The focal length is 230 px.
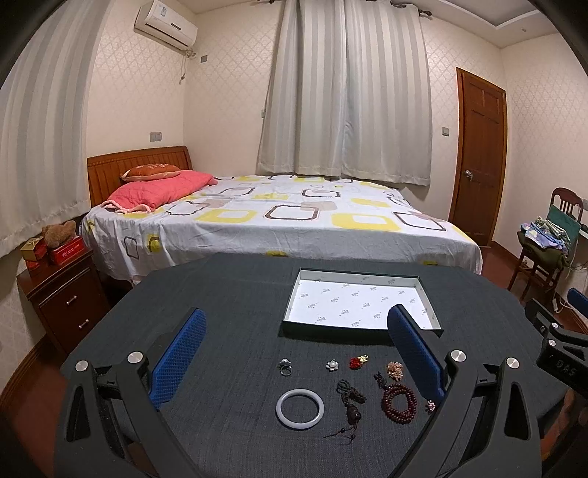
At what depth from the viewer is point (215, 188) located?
1584mm

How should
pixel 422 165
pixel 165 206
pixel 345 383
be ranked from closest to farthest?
pixel 345 383
pixel 165 206
pixel 422 165

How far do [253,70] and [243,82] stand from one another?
0.550 feet

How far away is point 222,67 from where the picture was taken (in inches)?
66.85

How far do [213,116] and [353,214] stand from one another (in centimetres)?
190.9

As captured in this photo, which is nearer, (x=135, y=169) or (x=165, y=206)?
(x=165, y=206)

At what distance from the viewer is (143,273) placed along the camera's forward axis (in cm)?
89.0

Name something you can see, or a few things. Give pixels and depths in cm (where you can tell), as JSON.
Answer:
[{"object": "shallow box", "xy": [295, 295]}, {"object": "silver ring", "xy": [285, 366]}, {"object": "dark cloth-covered table", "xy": [228, 294], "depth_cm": 53.3}, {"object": "plain white bangle", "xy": [300, 408]}, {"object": "rose-gold ornament", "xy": [394, 370], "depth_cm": 32.1}, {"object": "dark corded pendant", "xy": [352, 405], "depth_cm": 26.5}]

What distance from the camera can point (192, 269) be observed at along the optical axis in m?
0.644

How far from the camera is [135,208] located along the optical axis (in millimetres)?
987

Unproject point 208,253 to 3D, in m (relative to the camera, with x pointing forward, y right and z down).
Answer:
(0.817, -0.339, 0.028)

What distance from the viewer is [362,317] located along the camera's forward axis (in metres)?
0.458

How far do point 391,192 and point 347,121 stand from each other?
760 mm

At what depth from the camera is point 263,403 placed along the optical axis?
27.5 centimetres

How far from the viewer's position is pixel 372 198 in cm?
130.1

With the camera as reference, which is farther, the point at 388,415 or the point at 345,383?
the point at 345,383

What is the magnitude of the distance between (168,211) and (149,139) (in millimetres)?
1143

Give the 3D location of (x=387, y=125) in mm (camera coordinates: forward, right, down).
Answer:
(1725, 831, -1100)
